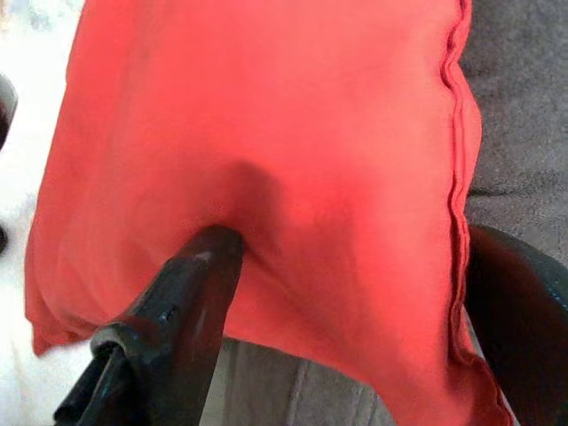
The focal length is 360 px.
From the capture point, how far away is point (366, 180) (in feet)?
0.25

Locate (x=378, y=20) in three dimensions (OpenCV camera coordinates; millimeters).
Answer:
(22, -43, 81)

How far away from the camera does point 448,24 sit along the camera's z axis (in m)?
0.08

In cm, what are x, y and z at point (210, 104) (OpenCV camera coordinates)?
(-1.8, -2.6, 9.0)

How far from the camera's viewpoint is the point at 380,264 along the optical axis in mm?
75

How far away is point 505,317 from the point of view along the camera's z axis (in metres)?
0.07

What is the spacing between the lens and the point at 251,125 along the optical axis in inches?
3.38

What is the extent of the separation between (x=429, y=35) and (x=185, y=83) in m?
0.06

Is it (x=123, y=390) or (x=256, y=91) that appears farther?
(x=256, y=91)

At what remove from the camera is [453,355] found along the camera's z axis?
0.251 ft

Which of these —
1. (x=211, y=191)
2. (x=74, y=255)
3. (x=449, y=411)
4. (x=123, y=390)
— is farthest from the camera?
(x=74, y=255)

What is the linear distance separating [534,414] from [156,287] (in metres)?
0.07

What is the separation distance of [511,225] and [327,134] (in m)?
0.07

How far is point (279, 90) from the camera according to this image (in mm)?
84

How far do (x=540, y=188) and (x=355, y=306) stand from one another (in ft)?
0.23

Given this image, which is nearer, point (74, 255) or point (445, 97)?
point (445, 97)

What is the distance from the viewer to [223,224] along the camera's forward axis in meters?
0.10

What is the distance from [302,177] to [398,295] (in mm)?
33

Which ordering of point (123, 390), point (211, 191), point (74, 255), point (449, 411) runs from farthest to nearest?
point (74, 255)
point (211, 191)
point (449, 411)
point (123, 390)

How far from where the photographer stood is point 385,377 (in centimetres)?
7.8

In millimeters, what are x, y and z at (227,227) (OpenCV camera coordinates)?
(-14, 5, 91)

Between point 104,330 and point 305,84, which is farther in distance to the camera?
point 305,84

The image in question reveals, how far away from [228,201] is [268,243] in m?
0.01
